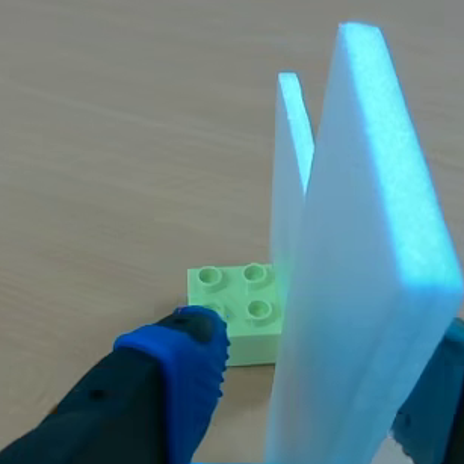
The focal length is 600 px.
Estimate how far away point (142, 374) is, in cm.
10.1
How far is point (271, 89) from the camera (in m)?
0.309
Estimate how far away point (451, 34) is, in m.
0.359
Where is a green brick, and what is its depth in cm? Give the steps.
Location: (242, 292)
Endpoints: (232, 268), (238, 364)
Apparent size = sqrt((238 - 232)^2 + (364 - 268)^2) = 96 px
Actual size: about 3.6 cm
Distance = focal length * actual size / apparent size = 600 * 3.6 / 96 = 22.5 cm
